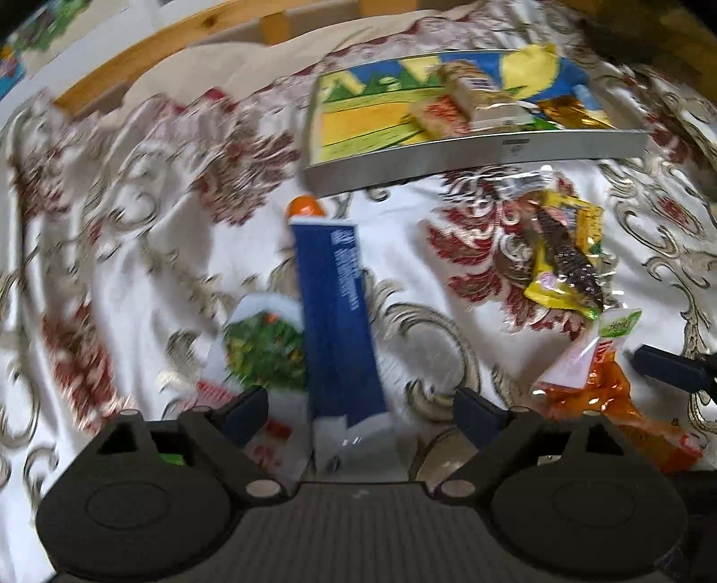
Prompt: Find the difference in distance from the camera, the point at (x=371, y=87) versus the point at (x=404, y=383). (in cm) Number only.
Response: 20.3

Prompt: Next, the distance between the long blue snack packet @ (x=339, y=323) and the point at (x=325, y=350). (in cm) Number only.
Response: 1.8

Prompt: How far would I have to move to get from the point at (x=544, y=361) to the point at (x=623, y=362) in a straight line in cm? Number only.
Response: 6.0

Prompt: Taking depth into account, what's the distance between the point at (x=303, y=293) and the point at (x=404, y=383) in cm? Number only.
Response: 7.6

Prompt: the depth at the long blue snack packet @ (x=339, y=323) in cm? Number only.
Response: 18.0

